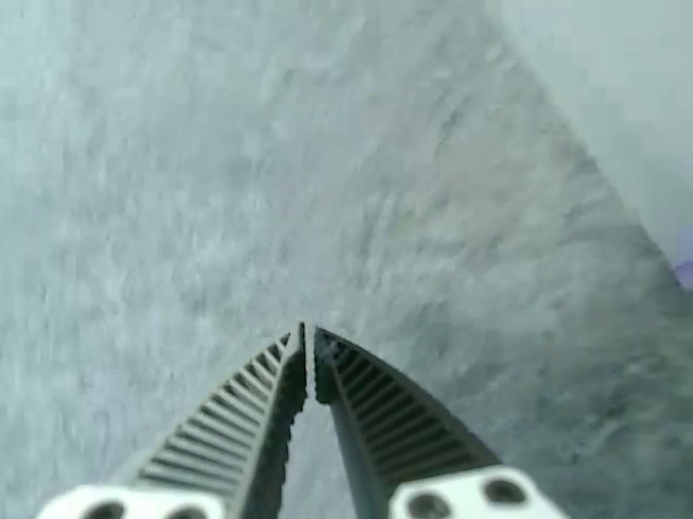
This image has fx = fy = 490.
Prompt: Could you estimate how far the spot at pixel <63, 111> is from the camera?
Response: It's roughly 25.0 cm from the lens.

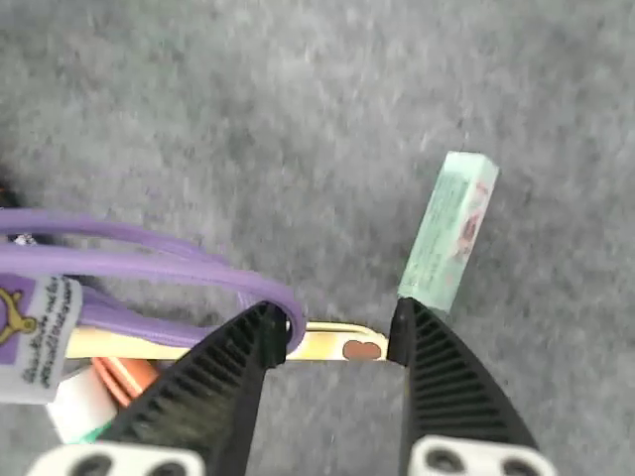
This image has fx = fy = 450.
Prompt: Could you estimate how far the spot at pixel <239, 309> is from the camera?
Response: It's roughly 18.1 cm from the lens.

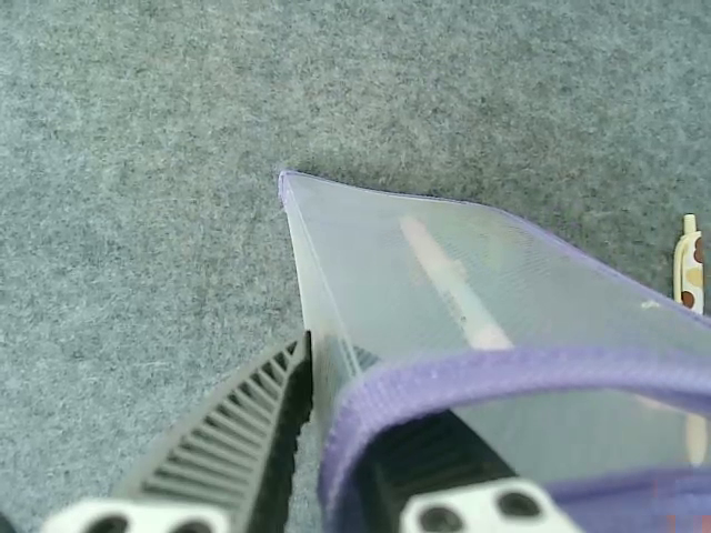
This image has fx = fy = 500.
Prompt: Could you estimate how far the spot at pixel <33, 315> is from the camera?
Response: It's roughly 27.8 cm from the lens.

